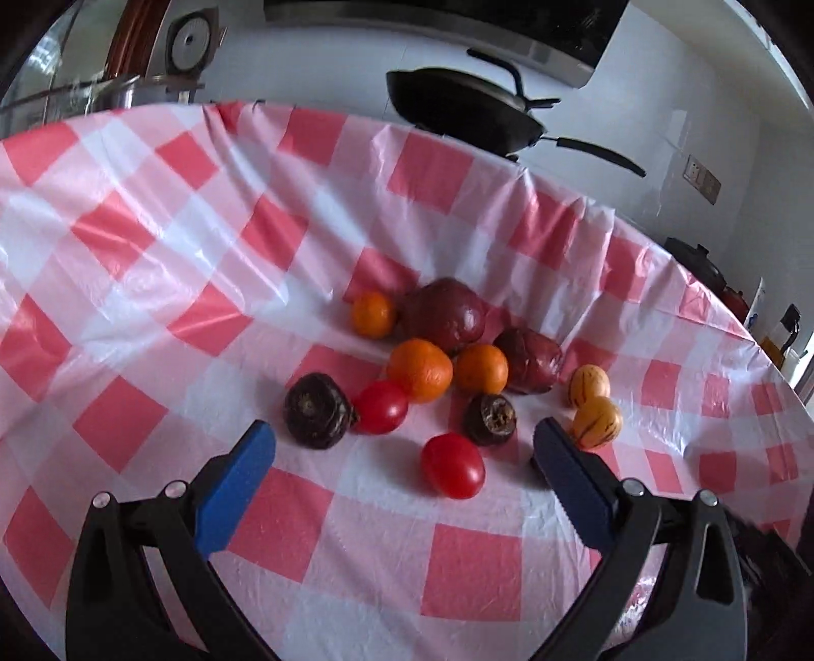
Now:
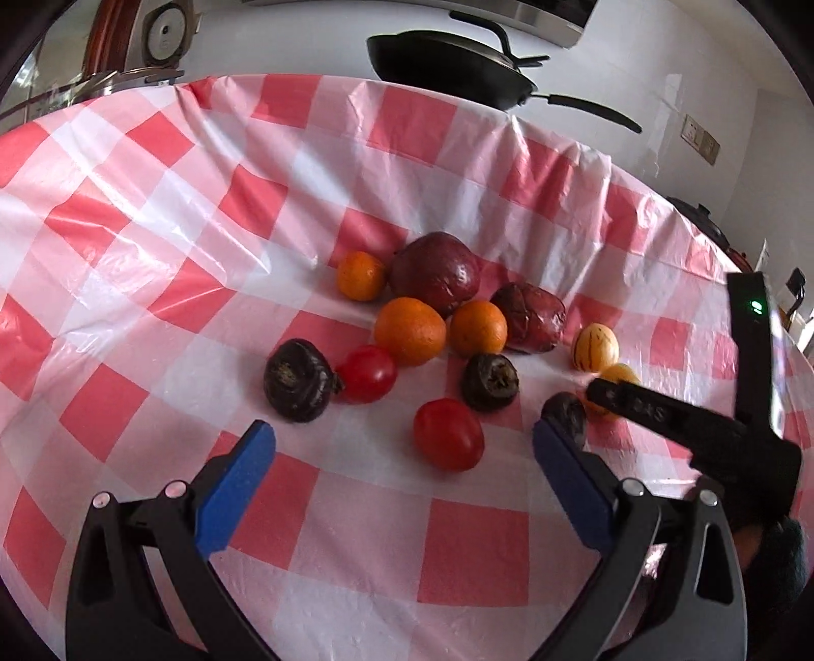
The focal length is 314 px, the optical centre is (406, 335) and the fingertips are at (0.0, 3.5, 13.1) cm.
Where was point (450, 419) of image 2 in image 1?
[455, 452]
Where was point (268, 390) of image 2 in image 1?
[288, 417]
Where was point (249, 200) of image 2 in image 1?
[270, 231]
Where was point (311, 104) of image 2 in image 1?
[335, 144]
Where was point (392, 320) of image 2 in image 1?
[405, 359]
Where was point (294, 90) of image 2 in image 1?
[320, 127]
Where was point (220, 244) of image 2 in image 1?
[240, 271]
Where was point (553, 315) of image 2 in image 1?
[551, 359]
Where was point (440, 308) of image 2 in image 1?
[448, 349]
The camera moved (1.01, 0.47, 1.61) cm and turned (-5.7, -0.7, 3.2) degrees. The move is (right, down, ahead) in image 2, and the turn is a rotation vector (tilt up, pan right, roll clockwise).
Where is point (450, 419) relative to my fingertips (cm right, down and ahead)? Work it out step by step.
Match in image 1: (455, 452)
Lens distortion: too large to triangulate
Depth by eye ≈ 14.6 cm
Right of the camera ≈ 2.1 cm
Down from the camera ≈ 4.1 cm
From the fingertips = (right, down, depth) - fingertips = (2.1, 4.1, 14.6) - (0.0, 3.5, 13.1) = (2.1, 0.6, 1.5) cm
Would the fingertips close on that exact spot? maybe
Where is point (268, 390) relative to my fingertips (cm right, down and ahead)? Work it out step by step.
Match in image 1: (288, 417)
Lens distortion: small
With the camera's turn undone = (288, 417) rotated by (5.7, 0.7, -3.2) degrees = (299, 390)
Shift in x = 299 - 268 = 31 px
Pixels from centre = 299 - 406 = -107 px
Depth = (focal length · move right - pixels from centre · move ahead) / shift = (314 · 1.01 - (-107) · 1.61) / 31 = (317.14 - (-172.27)) / 31 = 489.41 / 31 = 15.8 cm
Right of the camera ≈ -7.5 cm
Down from the camera ≈ 3.0 cm
From the fingertips = (right, down, depth) - fingertips = (-7.5, 3.0, 15.8) - (0.0, 3.5, 13.1) = (-7.5, -0.5, 2.7) cm
Would the fingertips close on that exact spot? no
